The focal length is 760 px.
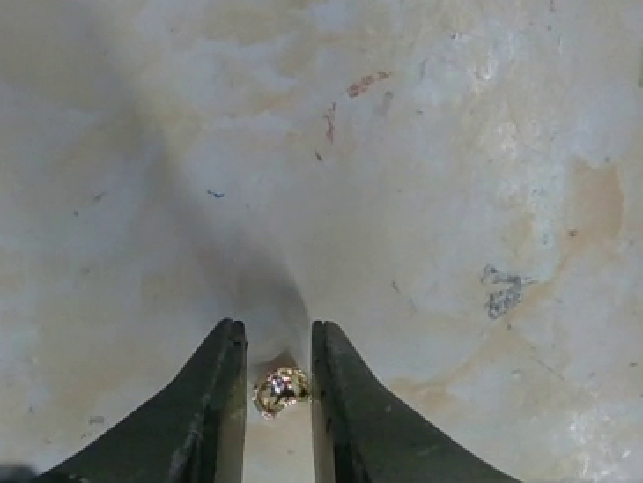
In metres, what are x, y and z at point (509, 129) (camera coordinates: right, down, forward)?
(0.037, -0.022, 0.152)

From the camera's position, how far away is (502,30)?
0.144 meters

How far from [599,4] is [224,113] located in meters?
0.073

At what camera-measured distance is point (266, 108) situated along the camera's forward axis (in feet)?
0.464

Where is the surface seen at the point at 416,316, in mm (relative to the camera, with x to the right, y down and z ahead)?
(20, 16, 163)

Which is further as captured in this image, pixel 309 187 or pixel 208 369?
pixel 309 187

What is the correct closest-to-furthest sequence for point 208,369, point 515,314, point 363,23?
point 208,369 < point 363,23 < point 515,314

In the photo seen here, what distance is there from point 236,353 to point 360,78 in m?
0.056

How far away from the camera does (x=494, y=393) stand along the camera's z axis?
0.568 ft

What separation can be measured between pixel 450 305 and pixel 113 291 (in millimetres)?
70

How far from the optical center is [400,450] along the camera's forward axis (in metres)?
0.085

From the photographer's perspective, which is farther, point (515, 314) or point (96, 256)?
point (515, 314)

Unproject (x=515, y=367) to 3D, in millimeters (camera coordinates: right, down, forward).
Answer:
(43, 28, 172)

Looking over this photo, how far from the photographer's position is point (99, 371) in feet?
0.507

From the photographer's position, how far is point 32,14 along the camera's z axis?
5.06 inches

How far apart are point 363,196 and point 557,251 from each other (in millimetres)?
44

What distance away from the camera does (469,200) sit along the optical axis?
15.5 centimetres

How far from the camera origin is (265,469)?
17.0cm

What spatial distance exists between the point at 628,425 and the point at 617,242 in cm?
4.8

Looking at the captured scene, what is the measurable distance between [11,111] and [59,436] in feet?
0.227

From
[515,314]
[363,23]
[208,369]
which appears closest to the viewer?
[208,369]

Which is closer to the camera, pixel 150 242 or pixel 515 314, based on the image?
pixel 150 242

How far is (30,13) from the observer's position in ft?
0.421
